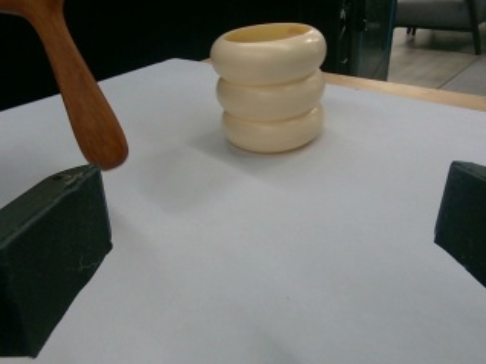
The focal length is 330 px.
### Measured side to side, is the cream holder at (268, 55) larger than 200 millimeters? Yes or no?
no

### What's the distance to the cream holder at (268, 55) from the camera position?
The camera is 262 millimeters from the cream holder at (268, 55).

